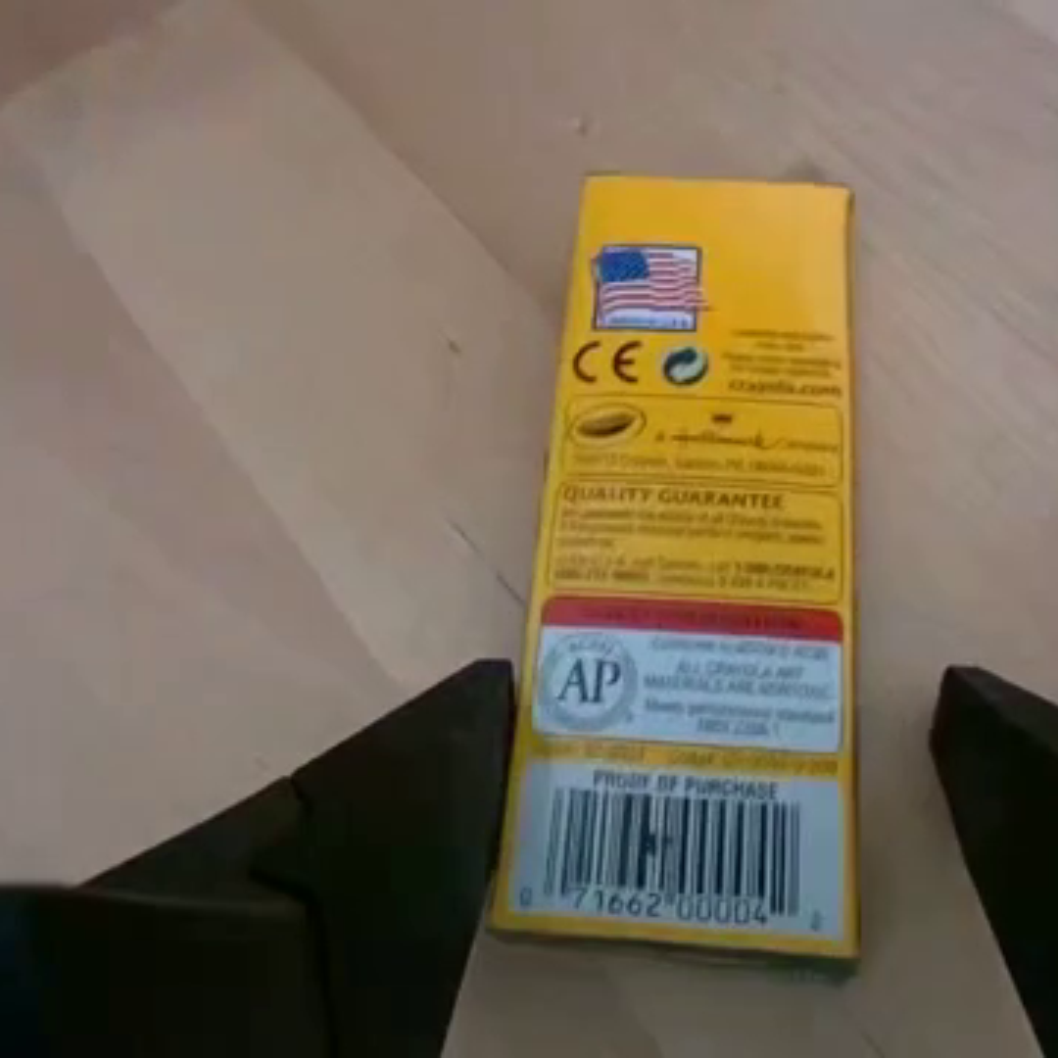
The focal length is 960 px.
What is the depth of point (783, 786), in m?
0.10
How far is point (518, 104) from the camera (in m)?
0.16
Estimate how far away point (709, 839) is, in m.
0.10
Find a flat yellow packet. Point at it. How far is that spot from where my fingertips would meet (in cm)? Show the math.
Where the fingertips would meet: pixel (723, 705), depth ≈ 11.0 cm
Flat yellow packet: pixel (697, 530), depth ≈ 11.4 cm
Forward = object depth − fingertip depth = 11.4 − 11.0 = 0.4 cm
Right of the fingertips ≈ -0.3 cm
Down from the fingertips ≈ -2.0 cm
Straight-line distance = √(forward² + right² + down²) = √(0.4² + (-0.3)² + (-2.0)²) = 2.1 cm
